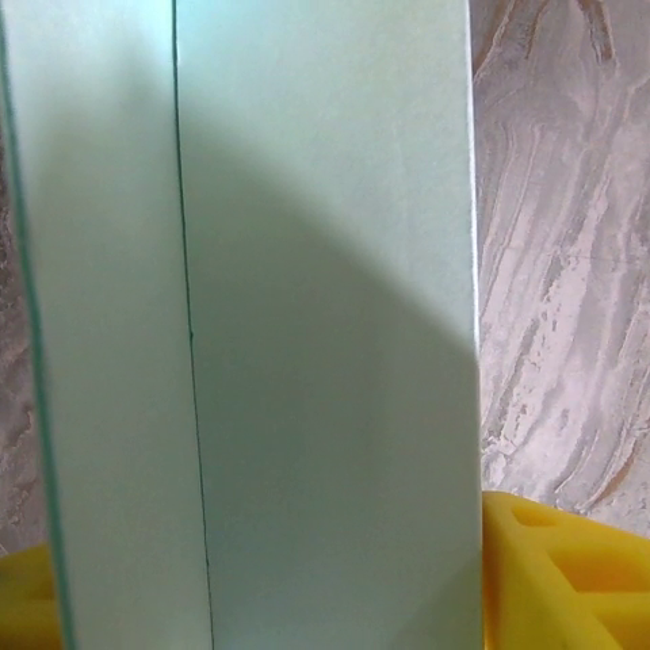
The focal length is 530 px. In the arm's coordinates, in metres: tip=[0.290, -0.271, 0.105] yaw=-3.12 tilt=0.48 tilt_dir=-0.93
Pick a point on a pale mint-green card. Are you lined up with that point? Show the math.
Pale mint-green card: at (244, 172)
Spot straight below the gripper: (344, 525)
Gap right in the image ≈ -0.006 m
Gap up in the image ≈ 0.056 m
Image right, in the arm's axes = (cos(yaw), sin(yaw)) = (cos(-3.12), sin(-3.12)) = (-1.000, -0.022)
Image up, in the arm's axes = (-sin(yaw), cos(yaw)) = (0.022, -1.000)
Move = gap right · image right + gap up · image up = -0.006 · (-1.000, -0.022) + 0.056 · (0.022, -1.000) = (0.007, -0.056) m
Target = tip + move = (0.290, -0.271) + (0.007, -0.056) = (0.297, -0.327) m
Distance to move = √(0.007² + (-0.056)²) = 0.056 m
Lined up (within 0.02 m)? 0.056 ≥ 0.02, so no
